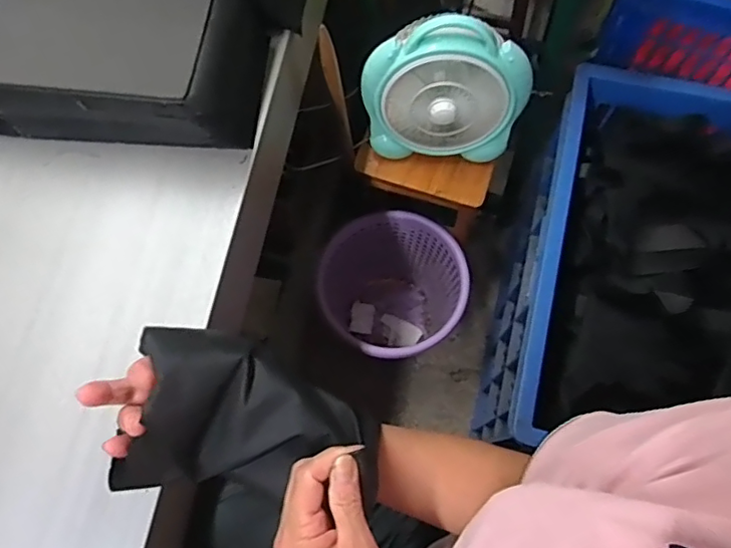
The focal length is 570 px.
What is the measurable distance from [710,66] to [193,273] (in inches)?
43.07

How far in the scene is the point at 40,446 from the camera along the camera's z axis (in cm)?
52.6

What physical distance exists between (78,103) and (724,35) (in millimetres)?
1073

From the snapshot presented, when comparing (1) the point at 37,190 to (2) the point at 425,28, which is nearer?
(1) the point at 37,190

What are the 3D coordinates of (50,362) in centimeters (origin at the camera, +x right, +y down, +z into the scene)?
(-30.7, 8.7, 55.2)

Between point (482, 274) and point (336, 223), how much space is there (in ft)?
1.390

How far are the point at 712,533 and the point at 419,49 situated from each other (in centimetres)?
70.6

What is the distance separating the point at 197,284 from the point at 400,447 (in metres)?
0.261

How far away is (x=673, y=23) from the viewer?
3.465 ft

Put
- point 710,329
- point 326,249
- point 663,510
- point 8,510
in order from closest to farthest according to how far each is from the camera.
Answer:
point 663,510 → point 8,510 → point 710,329 → point 326,249

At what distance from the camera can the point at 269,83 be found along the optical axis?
646mm

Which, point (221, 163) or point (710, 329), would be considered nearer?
point (221, 163)

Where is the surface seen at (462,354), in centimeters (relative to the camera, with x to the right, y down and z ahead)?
(21.4, 17.9, 126.9)

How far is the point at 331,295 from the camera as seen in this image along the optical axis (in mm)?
1247

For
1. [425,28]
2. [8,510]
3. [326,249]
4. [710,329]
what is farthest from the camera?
[326,249]

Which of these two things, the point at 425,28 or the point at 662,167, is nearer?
the point at 425,28

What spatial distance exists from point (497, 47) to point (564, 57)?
2.351 feet

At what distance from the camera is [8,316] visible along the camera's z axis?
1.858 ft

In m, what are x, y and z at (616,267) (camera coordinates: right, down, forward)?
(0.369, -0.009, 0.854)

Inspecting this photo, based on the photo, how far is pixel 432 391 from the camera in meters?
1.245

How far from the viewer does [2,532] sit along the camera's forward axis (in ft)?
1.643

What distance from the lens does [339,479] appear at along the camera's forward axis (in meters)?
0.380

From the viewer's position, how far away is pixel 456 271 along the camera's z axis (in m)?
1.072
